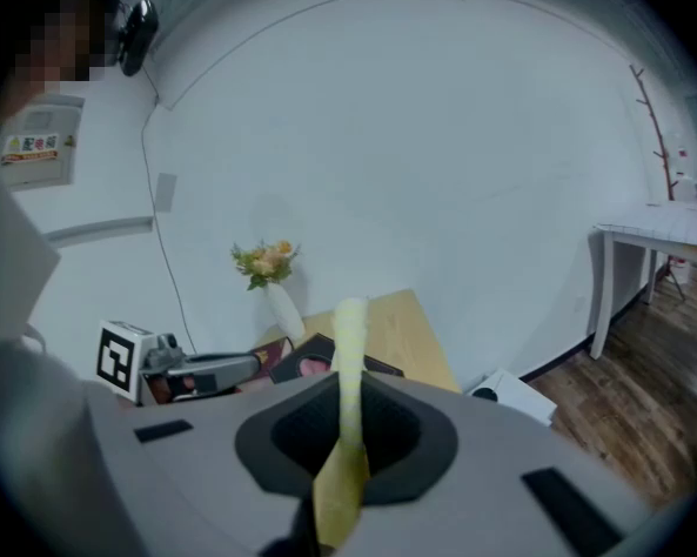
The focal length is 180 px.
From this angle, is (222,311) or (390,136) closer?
(390,136)

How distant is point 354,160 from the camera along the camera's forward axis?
1.715 ft

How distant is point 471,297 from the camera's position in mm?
572

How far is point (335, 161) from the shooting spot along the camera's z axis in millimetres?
533

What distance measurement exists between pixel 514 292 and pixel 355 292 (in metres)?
0.621

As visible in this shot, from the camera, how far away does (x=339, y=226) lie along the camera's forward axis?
0.591 metres

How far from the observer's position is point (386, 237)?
1.888 ft

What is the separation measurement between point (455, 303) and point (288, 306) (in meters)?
0.578

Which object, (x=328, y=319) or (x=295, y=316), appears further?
(x=328, y=319)

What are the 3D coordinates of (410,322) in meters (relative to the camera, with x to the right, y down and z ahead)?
(0.157, 0.111, 0.425)

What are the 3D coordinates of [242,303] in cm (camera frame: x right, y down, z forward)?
(-47.8, 11.2, 73.0)

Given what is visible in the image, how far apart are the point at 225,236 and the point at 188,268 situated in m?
0.339

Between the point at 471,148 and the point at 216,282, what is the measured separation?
116.4cm

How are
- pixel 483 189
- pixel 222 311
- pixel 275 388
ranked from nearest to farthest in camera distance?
pixel 275 388, pixel 483 189, pixel 222 311

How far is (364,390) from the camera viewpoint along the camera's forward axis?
8.7 cm

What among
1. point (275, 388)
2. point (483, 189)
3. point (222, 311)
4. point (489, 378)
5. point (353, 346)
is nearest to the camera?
point (275, 388)

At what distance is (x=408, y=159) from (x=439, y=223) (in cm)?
23.2

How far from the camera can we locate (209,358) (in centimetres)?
18.2

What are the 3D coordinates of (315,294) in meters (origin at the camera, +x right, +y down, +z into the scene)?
(-0.126, 0.060, 0.669)

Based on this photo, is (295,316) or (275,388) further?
(295,316)

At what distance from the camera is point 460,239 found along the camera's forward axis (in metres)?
0.532

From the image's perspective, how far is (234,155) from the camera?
0.573 m

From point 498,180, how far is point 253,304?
3.493ft
